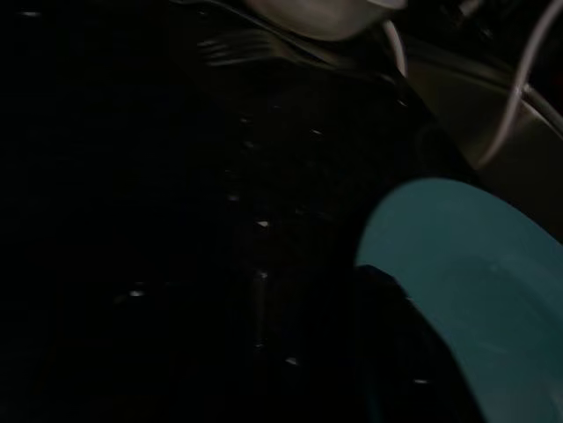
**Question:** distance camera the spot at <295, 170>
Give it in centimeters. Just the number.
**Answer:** 16.4

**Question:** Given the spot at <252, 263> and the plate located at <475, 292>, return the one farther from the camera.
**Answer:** plate located at <475, 292>

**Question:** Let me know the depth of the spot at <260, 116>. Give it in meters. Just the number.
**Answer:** 0.175

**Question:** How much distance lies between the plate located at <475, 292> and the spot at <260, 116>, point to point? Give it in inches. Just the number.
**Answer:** 5.3

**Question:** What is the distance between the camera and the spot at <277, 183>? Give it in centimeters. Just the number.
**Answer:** 15.4

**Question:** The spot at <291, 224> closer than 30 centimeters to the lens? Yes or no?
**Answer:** Yes

